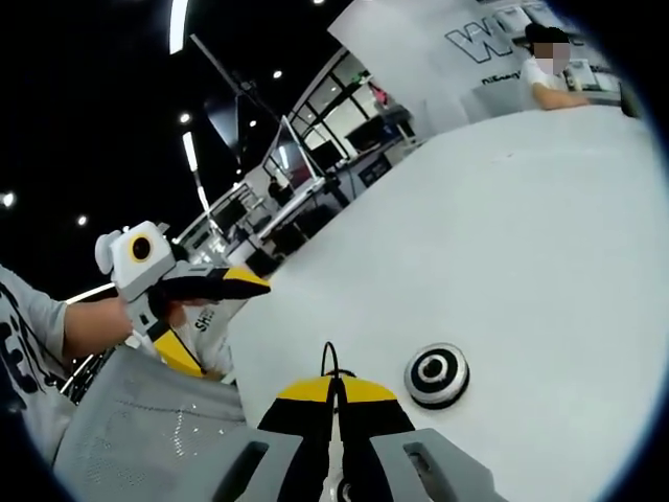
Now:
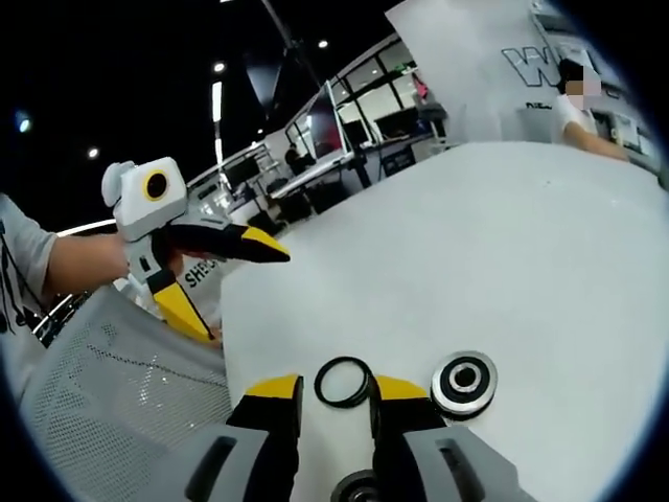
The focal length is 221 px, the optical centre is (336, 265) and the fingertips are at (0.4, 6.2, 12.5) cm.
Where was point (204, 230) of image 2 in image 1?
[192, 279]
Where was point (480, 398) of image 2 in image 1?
[450, 386]
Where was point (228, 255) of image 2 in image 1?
[218, 298]
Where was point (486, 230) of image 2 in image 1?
[453, 222]
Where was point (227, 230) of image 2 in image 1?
[211, 275]
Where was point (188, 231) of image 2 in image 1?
[179, 283]
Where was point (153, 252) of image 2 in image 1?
[150, 307]
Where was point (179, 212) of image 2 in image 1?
[168, 268]
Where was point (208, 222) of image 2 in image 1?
[194, 271]
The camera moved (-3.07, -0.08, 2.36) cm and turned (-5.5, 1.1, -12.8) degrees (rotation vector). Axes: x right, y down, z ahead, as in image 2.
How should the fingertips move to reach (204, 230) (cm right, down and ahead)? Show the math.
Same point in image 1: (192, 279)
Lens distortion: too large to triangulate
Depth by eye ≈ 17.4 cm
Right of the camera ≈ -12.0 cm
Down from the camera ≈ -3.2 cm
Offset = (right, down, depth) - fingertips = (-12.0, -3.2, 17.4) - (0.4, 6.2, 12.5) = (-12.4, -9.4, 4.9) cm
Between the fingers? no
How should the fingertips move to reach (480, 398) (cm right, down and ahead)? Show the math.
Same point in image 1: (450, 386)
Lens distortion: too large to triangulate
Depth by eye ≈ 8.6 cm
Right of the camera ≈ 7.9 cm
Down from the camera ≈ 7.2 cm
Offset = (right, down, depth) - fingertips = (7.9, 7.2, 8.6) - (0.4, 6.2, 12.5) = (7.5, 1.0, -3.9) cm
Between the fingers? no
